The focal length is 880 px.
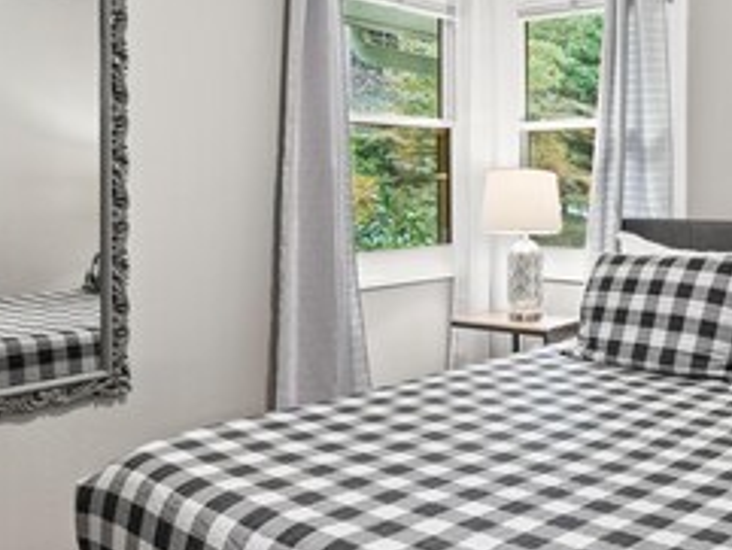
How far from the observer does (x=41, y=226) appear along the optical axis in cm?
286

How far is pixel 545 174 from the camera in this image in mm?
3522

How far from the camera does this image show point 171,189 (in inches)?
123

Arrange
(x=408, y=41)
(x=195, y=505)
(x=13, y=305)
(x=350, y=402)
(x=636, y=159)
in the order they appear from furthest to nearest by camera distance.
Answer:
(x=408, y=41)
(x=636, y=159)
(x=13, y=305)
(x=350, y=402)
(x=195, y=505)

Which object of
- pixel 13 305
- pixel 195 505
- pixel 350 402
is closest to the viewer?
pixel 195 505

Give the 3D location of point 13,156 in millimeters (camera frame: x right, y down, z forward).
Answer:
(-971, -354, 2784)

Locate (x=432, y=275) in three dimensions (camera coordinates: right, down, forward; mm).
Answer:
(321, -7, 4017)

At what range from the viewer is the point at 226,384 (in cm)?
332

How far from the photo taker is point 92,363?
9.85ft

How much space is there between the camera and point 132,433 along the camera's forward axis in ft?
10.2

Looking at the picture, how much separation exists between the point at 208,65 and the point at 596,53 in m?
1.71

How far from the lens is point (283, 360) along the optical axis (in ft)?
10.9

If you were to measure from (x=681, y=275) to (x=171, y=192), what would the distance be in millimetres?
1695

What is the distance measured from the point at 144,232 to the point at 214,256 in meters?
0.27

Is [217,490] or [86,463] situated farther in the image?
[86,463]

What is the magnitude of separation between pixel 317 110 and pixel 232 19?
427mm

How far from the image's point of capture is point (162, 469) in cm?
196

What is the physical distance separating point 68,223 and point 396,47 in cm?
166

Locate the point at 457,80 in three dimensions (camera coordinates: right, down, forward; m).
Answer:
(0.43, -0.91, 4.05)

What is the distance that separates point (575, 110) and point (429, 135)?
684mm

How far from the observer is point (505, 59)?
13.2 feet

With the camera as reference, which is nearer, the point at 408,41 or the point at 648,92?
the point at 648,92
